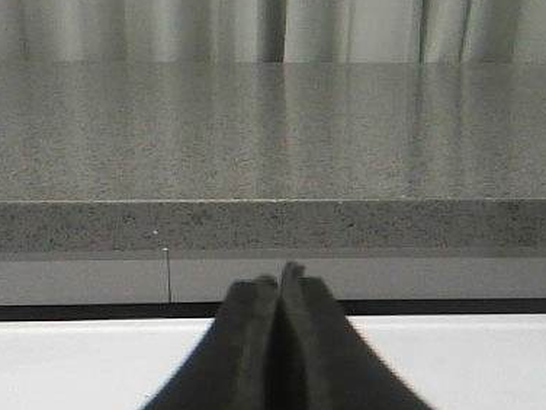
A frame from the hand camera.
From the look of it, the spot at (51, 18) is 105.6 centimetres from the camera.
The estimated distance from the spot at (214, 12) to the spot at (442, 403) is 78.3 centimetres.
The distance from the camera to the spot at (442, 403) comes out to 45.1 centimetres.
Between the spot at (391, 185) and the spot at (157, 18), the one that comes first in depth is the spot at (391, 185).
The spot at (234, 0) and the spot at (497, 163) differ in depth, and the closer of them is the spot at (497, 163).
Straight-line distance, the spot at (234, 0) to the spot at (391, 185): 61.2 centimetres.
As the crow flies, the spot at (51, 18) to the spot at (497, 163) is 73.5 centimetres.
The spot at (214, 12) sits 108.3 centimetres from the camera.
